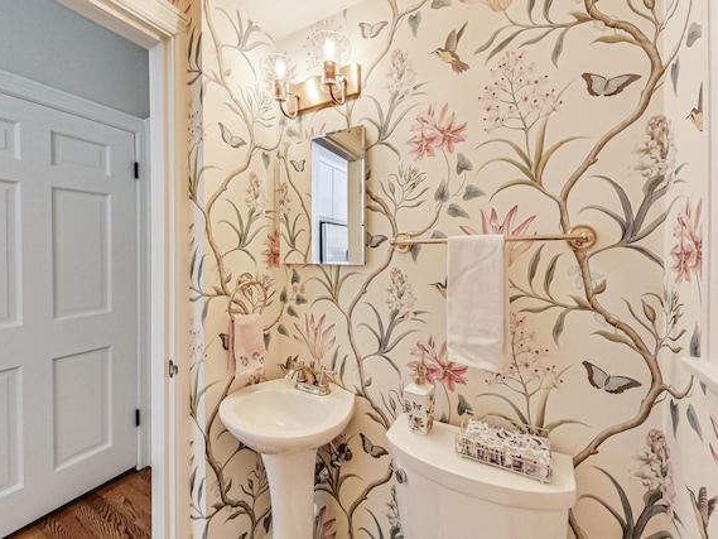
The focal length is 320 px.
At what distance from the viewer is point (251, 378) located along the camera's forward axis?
1.28 metres

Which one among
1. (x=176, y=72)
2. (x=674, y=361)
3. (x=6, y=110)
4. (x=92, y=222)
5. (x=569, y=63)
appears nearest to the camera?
(x=674, y=361)

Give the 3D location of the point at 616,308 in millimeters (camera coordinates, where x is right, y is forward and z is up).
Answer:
(632, 751, -96)

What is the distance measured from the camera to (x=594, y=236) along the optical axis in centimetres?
77

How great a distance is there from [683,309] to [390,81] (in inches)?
39.7

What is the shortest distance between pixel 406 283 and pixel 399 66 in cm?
71

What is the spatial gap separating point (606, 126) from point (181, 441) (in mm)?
1579

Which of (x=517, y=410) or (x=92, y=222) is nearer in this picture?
(x=517, y=410)

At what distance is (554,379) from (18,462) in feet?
7.36

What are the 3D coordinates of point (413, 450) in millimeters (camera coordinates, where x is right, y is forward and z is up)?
(148, 852, -482)

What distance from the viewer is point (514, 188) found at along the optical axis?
2.84ft

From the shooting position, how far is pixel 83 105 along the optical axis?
67.1 inches

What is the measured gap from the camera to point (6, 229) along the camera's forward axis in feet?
4.94

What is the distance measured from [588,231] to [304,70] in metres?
1.17

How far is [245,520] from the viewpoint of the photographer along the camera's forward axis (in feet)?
4.00

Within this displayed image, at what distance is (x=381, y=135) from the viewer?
3.58 feet

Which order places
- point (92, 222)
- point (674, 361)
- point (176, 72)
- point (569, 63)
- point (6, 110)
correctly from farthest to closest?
point (92, 222)
point (6, 110)
point (176, 72)
point (569, 63)
point (674, 361)

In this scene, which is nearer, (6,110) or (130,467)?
(6,110)

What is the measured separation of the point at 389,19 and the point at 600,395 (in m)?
1.29

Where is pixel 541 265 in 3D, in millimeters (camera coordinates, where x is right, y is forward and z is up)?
(492, 833, 10)

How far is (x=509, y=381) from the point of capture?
88 centimetres

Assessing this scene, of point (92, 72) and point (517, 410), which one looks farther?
point (92, 72)

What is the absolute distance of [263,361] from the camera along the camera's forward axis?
4.07ft
